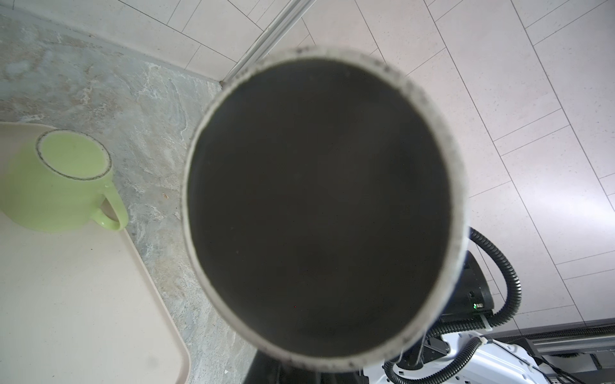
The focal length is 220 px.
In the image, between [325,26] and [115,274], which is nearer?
[115,274]

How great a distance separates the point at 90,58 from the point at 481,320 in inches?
26.81

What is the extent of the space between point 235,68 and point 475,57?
65.4cm

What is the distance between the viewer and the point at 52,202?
0.726 ft

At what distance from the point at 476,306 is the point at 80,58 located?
2.179 ft

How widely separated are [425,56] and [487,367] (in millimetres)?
598

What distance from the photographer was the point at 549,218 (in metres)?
0.504

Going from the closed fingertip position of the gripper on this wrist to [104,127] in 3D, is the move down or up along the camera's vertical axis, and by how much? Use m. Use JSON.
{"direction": "up", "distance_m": 0.174}

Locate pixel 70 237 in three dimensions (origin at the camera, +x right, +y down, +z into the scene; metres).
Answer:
(-0.286, 0.038, 0.272)

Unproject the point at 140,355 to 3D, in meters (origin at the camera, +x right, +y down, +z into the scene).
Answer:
(-0.203, 0.183, 0.279)

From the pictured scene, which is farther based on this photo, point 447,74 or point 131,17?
point 447,74

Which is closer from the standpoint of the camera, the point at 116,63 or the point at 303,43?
the point at 116,63

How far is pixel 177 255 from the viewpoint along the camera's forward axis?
371 mm

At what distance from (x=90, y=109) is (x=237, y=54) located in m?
0.445

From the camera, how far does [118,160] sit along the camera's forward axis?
1.169 ft

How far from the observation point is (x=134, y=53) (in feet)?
1.541

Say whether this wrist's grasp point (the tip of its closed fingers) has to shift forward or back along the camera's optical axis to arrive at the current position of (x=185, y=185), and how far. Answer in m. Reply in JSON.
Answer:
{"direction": "back", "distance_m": 0.024}

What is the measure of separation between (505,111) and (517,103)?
0.023 metres

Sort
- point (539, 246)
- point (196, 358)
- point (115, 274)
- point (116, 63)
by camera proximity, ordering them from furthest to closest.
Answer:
point (539, 246), point (116, 63), point (196, 358), point (115, 274)

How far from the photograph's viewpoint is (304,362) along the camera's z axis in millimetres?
59

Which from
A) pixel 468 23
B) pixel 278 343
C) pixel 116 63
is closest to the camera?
pixel 278 343

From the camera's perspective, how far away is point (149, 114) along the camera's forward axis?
439mm

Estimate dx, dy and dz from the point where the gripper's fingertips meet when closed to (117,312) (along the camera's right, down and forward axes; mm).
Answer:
(-232, 79, 184)

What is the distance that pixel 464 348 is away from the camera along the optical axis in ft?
0.899

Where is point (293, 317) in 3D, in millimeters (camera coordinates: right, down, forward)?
(-1, 34, 70)

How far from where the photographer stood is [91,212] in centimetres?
26.7

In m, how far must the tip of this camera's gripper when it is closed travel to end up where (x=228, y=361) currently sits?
0.360
